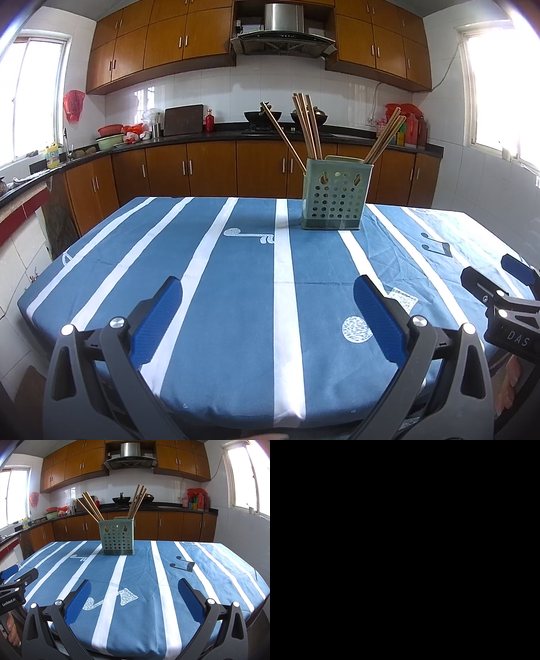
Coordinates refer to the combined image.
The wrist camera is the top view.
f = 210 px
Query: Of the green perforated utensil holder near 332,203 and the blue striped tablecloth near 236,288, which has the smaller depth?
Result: blue striped tablecloth
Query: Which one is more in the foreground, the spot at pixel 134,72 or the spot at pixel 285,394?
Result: spot at pixel 285,394
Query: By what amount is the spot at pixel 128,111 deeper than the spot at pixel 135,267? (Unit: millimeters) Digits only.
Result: 1404
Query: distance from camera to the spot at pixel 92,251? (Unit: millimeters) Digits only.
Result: 295
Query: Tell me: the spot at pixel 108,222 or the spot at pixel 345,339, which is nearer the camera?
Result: spot at pixel 345,339
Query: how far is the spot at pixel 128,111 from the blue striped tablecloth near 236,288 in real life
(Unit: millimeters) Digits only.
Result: 2451
